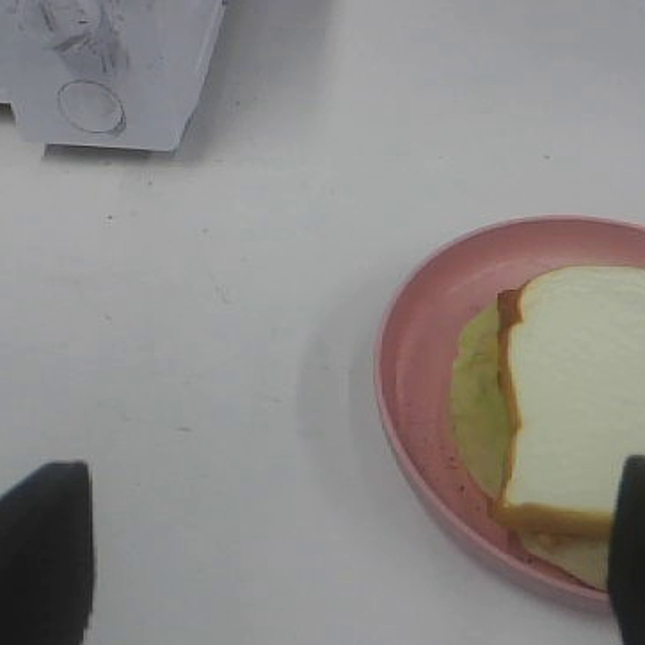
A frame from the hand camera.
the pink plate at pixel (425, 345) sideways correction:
right by 0.04 meters
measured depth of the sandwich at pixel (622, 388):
0.38 meters
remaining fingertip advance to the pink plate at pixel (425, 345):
0.30 meters
